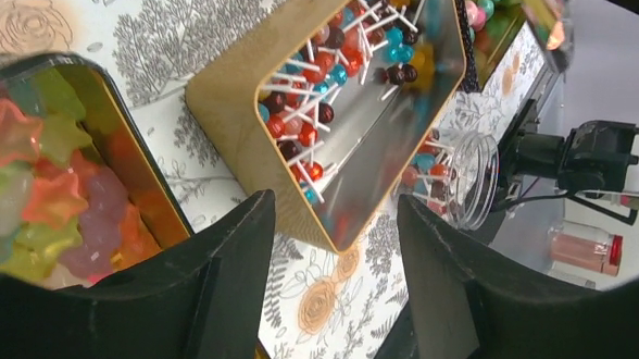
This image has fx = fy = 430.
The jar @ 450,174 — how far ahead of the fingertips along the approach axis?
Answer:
124 millimetres
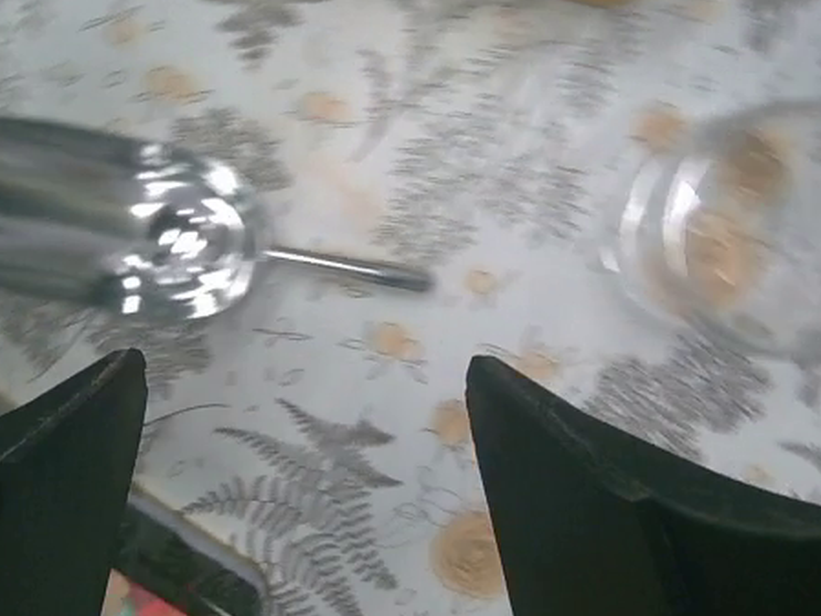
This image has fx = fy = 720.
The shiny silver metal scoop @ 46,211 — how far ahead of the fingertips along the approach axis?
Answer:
84 millimetres
